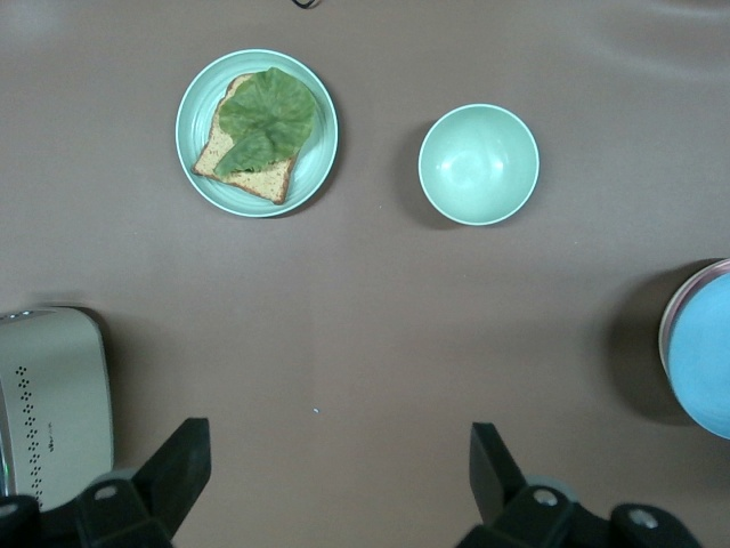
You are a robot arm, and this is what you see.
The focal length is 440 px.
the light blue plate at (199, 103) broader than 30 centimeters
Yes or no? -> No
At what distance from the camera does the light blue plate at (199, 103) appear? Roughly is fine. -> About 54 centimeters
